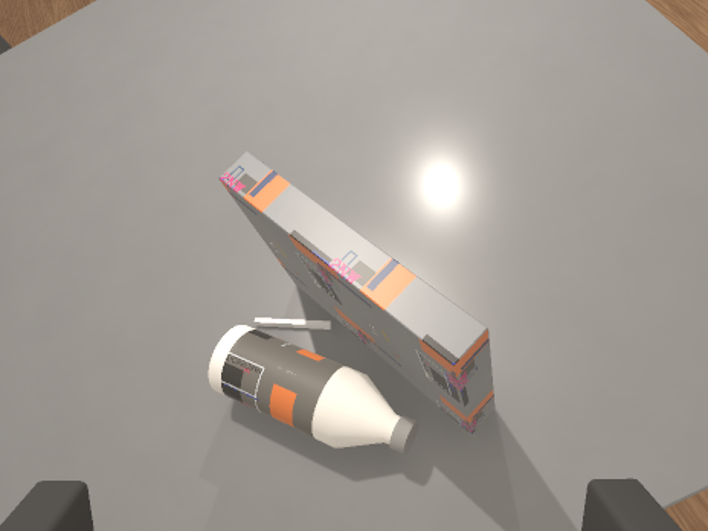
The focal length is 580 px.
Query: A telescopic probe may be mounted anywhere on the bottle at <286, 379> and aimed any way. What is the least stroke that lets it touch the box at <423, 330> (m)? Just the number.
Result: 0.025
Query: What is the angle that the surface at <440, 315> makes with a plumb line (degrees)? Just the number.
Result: 90
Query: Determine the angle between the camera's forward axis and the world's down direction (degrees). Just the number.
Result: 32
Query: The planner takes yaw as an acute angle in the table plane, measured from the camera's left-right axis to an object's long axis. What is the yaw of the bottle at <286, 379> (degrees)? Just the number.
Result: 26
